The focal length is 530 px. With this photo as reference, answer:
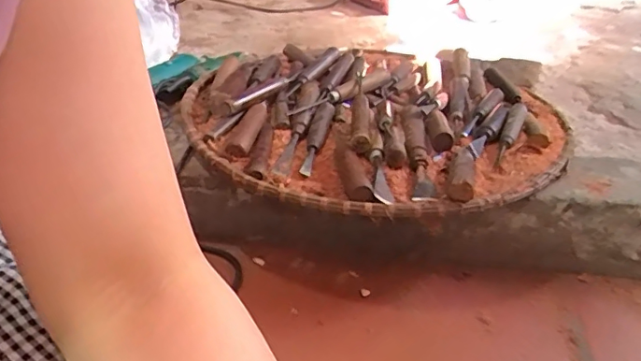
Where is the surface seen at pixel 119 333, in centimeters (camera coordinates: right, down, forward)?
(-9.1, 6.9, 24.2)

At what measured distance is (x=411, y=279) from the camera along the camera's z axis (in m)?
0.604

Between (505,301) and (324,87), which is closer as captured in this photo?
(505,301)

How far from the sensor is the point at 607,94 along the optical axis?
1.107 meters

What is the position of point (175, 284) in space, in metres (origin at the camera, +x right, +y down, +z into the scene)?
(-0.069, 0.050, 0.255)

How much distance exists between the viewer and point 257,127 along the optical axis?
67.0 cm

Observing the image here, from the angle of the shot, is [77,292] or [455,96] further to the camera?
[455,96]

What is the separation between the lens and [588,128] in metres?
0.955

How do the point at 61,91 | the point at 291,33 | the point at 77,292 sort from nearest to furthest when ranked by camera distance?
the point at 61,91 → the point at 77,292 → the point at 291,33

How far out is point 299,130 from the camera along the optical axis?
66.6 centimetres

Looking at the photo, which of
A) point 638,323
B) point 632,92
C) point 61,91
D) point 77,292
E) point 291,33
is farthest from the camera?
point 291,33

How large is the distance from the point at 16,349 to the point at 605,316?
570 mm

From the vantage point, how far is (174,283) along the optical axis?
0.254 m

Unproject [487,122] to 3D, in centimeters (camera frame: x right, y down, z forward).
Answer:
(21.5, -7.5, 68.8)

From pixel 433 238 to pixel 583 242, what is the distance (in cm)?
17.4

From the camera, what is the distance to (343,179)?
0.572m

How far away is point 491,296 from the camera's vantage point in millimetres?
590

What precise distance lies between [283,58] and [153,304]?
674mm

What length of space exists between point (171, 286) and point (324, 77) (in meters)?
0.554

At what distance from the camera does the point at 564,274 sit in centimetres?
63.5

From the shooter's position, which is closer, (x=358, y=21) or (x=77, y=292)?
(x=77, y=292)

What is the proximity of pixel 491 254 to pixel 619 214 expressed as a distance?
0.147 meters

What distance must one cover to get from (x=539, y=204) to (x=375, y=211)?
203 millimetres
